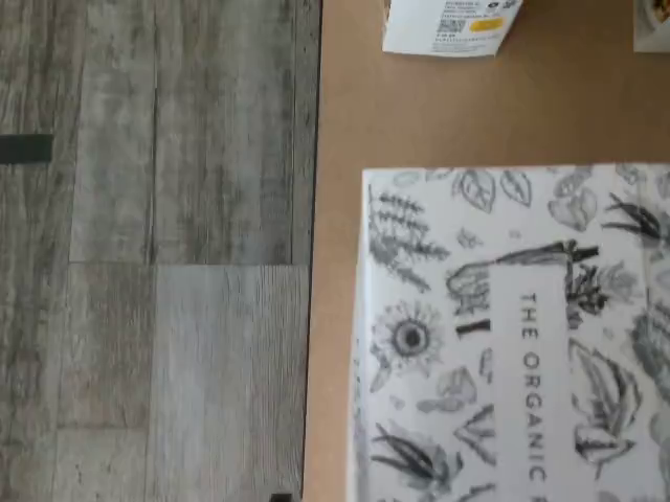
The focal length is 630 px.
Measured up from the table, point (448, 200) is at 18cm.
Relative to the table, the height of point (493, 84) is 0cm.
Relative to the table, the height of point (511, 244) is 19cm.
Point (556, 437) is 19cm above the table.
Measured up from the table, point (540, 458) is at 19cm.
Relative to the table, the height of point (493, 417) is 19cm.
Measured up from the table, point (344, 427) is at 0cm.
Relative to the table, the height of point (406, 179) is 18cm.
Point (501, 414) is 19cm above the table.
